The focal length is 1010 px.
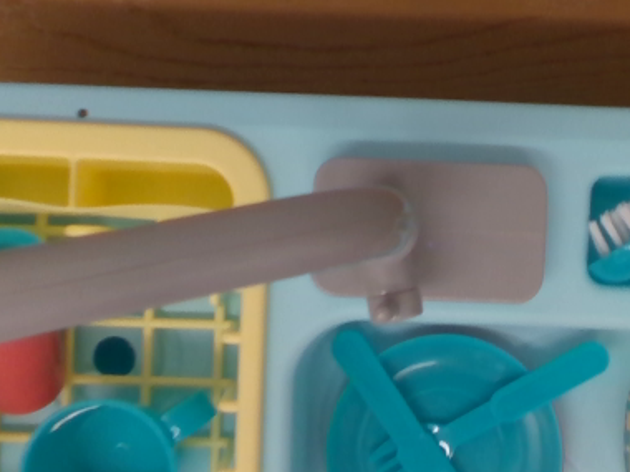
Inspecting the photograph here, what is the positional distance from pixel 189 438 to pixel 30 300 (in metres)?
0.24

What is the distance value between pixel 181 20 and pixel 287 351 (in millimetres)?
184

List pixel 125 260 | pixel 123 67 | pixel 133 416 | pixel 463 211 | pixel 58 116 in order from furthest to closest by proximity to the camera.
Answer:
pixel 123 67, pixel 133 416, pixel 58 116, pixel 463 211, pixel 125 260

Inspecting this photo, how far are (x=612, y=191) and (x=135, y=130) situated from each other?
7.03 inches

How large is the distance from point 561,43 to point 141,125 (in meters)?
0.20

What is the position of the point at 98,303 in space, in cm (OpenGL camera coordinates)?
(-4.1, -1.3, -19.6)

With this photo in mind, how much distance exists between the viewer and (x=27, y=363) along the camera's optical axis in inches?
15.47

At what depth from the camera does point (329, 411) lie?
16.74 inches

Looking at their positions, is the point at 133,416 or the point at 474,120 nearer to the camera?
the point at 474,120

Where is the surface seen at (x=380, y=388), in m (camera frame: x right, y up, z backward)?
(0.027, -0.063, -0.414)

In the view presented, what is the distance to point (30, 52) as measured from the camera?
48.2 cm

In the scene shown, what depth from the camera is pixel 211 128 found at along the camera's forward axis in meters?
0.37

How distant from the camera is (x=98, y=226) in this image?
0.41 meters

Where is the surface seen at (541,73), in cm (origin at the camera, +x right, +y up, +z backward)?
(10.4, 7.5, -46.6)

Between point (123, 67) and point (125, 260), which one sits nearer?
point (125, 260)

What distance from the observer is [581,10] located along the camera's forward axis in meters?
0.47

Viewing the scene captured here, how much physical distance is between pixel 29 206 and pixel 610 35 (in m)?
0.27

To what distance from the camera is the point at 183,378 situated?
1.399ft

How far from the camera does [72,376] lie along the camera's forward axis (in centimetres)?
42.8

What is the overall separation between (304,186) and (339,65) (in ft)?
0.38

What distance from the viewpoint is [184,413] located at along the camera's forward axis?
39.0cm

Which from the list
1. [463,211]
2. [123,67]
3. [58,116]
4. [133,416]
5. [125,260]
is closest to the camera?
[125,260]
